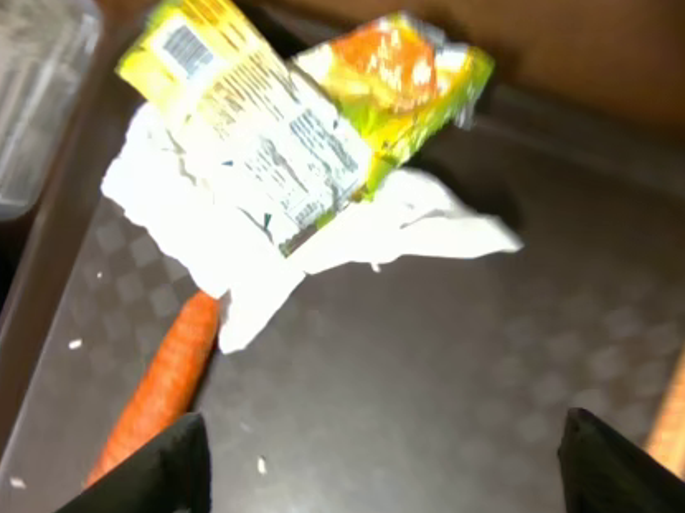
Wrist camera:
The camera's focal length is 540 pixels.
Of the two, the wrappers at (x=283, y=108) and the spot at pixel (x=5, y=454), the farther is the spot at pixel (x=5, y=454).
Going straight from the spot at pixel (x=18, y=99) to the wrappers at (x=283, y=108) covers 11.0 centimeters.
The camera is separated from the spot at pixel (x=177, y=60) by 22.0 centimeters.
